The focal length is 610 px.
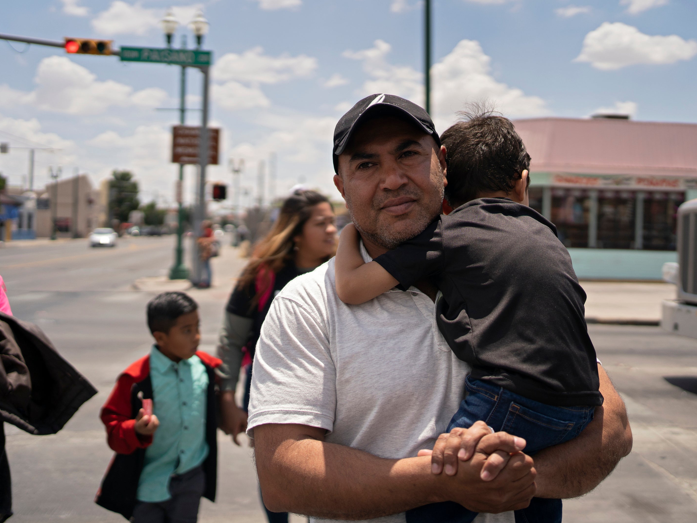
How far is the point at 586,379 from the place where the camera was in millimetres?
1527

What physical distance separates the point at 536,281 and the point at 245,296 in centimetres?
211

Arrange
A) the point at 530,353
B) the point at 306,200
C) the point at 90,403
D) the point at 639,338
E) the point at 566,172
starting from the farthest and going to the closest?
the point at 566,172 → the point at 639,338 → the point at 90,403 → the point at 306,200 → the point at 530,353

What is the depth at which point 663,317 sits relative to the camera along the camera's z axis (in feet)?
27.8

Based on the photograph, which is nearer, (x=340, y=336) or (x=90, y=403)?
(x=340, y=336)

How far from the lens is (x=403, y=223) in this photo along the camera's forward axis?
167 centimetres

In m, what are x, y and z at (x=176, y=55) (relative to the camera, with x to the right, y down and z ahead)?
(-4.42, -5.29, 15.69)

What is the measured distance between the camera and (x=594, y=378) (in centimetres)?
157

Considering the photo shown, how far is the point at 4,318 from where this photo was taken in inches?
105

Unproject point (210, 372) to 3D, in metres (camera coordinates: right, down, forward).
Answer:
(-0.75, 0.60, 3.31)

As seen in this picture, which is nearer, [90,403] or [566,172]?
[90,403]

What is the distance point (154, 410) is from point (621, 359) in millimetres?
8014

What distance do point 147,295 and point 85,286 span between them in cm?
367

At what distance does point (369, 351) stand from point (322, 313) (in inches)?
6.7

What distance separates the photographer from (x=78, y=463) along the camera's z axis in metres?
4.99

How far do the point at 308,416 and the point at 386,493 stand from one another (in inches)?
10.2

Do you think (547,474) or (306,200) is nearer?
(547,474)

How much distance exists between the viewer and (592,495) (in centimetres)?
441

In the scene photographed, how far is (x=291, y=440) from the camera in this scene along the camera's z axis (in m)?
1.49

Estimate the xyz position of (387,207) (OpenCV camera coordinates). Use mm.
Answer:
(110, -149, 1694)

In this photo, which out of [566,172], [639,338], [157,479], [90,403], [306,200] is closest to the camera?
[157,479]

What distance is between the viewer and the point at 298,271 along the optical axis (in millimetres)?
3410

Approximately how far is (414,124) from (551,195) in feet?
69.2
